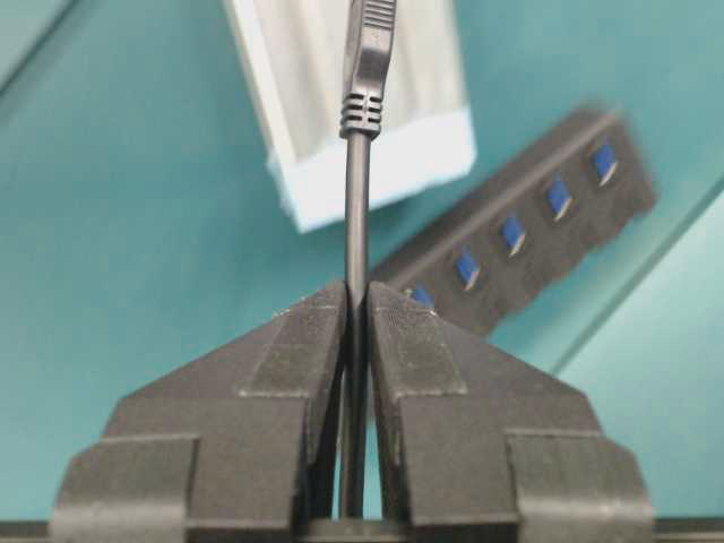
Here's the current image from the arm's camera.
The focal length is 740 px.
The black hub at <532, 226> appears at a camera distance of 0.263 m.
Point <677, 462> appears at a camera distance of 0.356 m.
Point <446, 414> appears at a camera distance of 0.079 m.
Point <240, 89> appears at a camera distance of 0.238 m.
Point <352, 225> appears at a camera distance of 0.155 m.
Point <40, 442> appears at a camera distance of 0.263 m.
